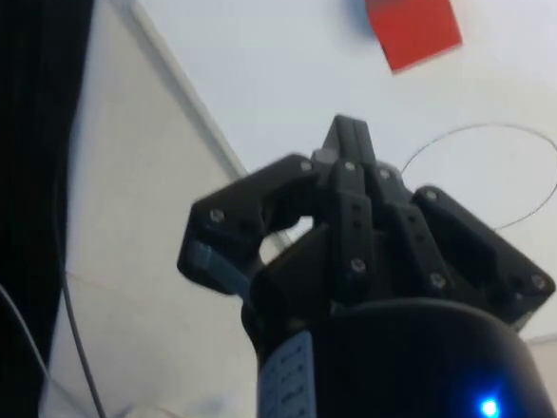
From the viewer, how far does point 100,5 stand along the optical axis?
435mm

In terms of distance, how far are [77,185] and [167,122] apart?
12.6cm

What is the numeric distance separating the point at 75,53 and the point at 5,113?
0.721ft

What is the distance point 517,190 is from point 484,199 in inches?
1.17

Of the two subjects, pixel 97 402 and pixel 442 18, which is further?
pixel 97 402

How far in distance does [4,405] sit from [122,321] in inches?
17.42

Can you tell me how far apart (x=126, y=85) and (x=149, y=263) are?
9.00 inches

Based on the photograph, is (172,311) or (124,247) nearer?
(124,247)

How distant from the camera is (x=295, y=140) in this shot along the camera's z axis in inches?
20.07

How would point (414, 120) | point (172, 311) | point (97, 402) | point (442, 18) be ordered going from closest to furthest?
point (442, 18) → point (414, 120) → point (172, 311) → point (97, 402)

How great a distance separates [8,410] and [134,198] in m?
0.637

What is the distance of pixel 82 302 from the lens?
0.691 metres

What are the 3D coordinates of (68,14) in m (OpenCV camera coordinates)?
(-0.374, -0.347, 1.050)

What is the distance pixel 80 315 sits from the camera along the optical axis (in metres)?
0.710

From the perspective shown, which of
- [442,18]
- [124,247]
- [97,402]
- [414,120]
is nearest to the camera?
[442,18]

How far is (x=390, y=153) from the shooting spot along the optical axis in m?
0.515

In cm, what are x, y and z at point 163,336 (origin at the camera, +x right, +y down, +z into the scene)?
(-14.7, 16.5, 74.1)

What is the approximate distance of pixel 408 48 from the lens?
386 millimetres

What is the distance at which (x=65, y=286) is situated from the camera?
2.172 ft

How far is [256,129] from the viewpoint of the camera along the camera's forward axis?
50.3cm

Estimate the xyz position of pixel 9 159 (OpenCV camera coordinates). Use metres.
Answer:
(-0.592, -0.110, 1.286)

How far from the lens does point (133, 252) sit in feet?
2.063

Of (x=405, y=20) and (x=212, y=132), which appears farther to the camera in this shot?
(x=212, y=132)
